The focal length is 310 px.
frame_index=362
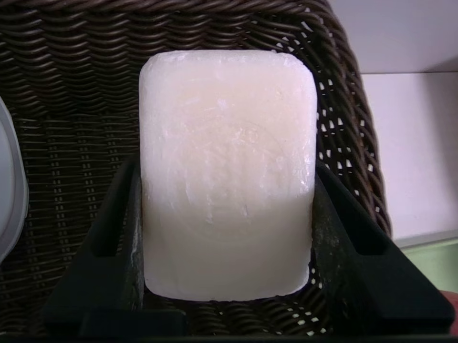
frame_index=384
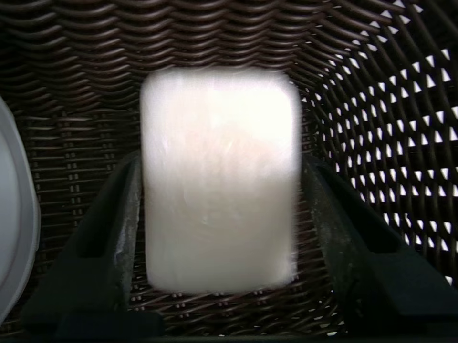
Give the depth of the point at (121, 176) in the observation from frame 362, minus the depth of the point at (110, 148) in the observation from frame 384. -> -6.1cm
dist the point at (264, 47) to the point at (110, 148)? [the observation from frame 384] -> about 9.9cm
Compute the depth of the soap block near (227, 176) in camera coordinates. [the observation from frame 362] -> about 10.6cm
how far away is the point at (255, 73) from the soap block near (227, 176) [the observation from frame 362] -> about 3.6cm
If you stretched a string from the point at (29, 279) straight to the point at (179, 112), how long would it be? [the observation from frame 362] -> about 16.9cm
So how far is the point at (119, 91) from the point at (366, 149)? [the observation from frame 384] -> about 13.4cm
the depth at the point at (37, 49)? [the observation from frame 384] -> about 11.6cm
